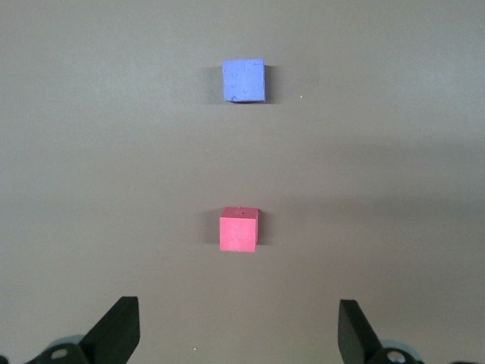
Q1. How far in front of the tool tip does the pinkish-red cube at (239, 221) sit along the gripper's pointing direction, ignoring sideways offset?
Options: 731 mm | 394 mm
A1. 394 mm

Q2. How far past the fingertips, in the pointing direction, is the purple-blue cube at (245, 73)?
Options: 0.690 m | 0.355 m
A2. 0.355 m

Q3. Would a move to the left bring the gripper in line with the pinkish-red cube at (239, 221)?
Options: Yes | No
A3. Yes

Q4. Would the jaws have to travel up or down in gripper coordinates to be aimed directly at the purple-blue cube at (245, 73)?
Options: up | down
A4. up

